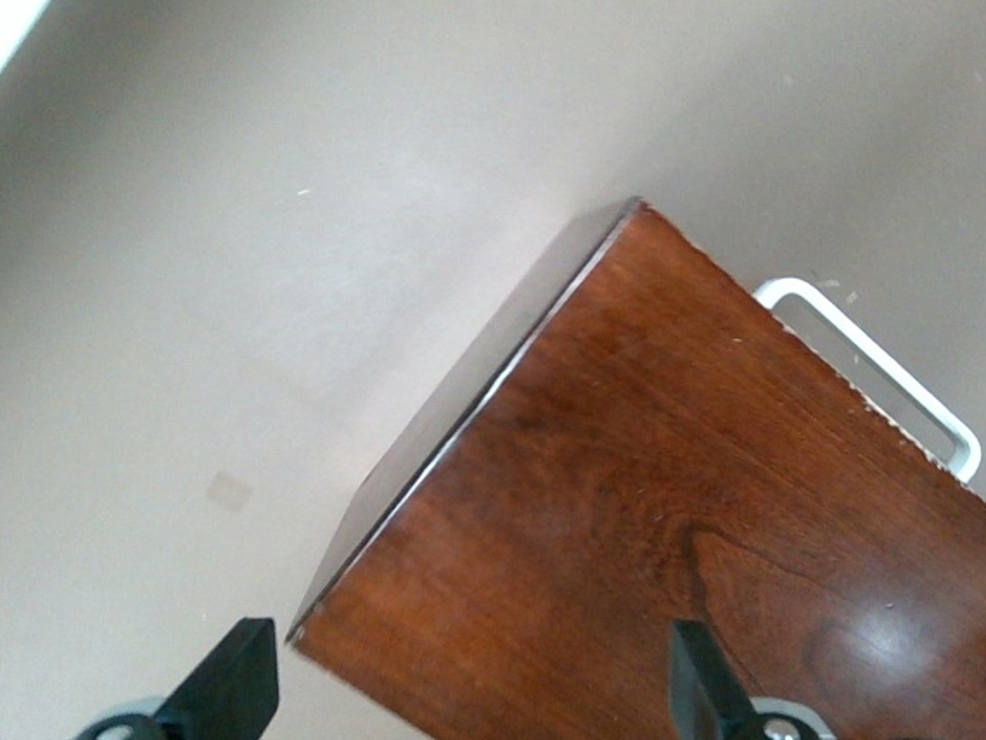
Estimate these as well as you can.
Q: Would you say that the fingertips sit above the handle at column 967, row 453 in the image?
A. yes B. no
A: B
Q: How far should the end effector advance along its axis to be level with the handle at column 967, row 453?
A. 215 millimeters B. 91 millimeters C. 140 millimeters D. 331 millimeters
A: A
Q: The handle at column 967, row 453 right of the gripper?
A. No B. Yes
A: B
